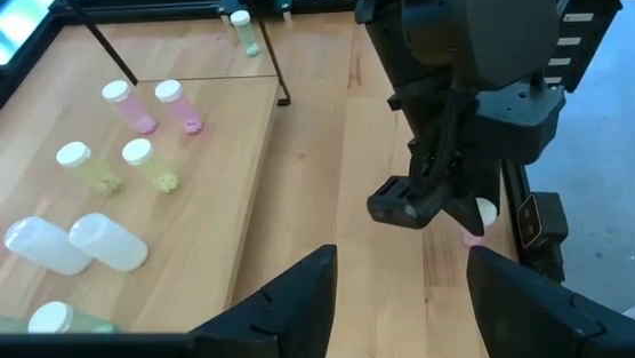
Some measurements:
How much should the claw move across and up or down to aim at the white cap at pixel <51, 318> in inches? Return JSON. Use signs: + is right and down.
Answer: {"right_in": -9.5, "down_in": 4.5}
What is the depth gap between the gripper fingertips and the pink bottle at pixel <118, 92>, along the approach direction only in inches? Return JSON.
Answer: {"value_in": 12.4}
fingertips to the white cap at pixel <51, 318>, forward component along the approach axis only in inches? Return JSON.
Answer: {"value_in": 4.9}
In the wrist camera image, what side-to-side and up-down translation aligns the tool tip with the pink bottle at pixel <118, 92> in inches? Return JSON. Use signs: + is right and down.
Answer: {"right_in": -11.1, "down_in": -1.3}
